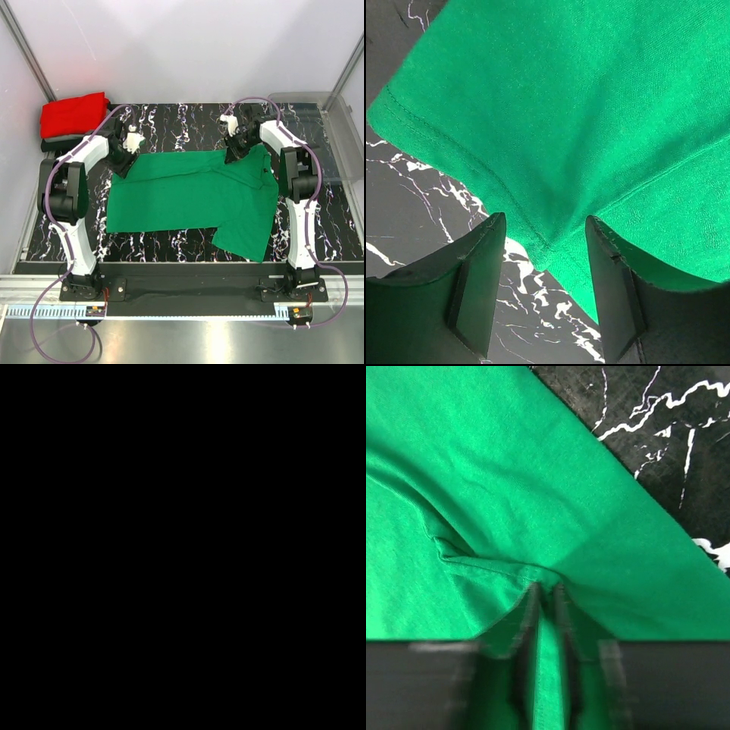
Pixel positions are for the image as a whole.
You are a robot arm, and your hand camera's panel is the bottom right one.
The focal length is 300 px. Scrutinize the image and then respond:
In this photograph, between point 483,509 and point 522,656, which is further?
point 483,509

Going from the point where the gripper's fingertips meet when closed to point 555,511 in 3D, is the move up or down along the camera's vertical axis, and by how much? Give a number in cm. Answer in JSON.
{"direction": "up", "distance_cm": 3.9}

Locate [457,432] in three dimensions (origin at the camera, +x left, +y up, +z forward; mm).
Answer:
(47, 60, 154)

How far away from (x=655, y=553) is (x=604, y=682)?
0.102m

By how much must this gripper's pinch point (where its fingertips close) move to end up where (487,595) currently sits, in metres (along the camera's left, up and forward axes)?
(0.033, -0.005, 0.015)

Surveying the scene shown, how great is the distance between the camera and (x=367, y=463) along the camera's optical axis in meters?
0.175

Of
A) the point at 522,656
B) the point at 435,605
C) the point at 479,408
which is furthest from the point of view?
the point at 435,605

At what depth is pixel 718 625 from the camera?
0.131 metres

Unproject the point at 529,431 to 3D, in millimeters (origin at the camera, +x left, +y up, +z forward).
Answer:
(8, 55, 140)

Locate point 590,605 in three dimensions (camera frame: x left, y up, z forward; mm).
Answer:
(-22, -29, 152)

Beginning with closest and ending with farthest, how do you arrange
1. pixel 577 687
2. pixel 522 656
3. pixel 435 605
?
pixel 577 687 → pixel 522 656 → pixel 435 605

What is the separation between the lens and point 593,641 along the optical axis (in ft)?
0.253

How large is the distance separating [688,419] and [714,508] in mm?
38

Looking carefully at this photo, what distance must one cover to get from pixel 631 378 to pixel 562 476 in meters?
0.049

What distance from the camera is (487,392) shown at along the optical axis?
0.143 meters

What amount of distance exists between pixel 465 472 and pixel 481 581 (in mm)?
59

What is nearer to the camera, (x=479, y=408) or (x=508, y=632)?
(x=508, y=632)

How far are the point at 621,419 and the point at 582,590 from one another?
8.1 centimetres

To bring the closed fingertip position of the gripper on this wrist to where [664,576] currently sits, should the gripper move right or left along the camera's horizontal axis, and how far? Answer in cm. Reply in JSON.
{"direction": "right", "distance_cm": 5.4}

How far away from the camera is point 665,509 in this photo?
12.9cm

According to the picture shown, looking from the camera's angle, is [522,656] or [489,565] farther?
[489,565]

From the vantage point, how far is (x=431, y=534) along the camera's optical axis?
16.8 centimetres

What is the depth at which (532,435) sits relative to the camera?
140 mm

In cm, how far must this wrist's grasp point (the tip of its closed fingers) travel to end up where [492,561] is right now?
3.3

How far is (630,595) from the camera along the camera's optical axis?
143mm

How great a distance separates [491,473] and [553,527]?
0.042 metres

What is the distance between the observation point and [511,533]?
0.508 ft
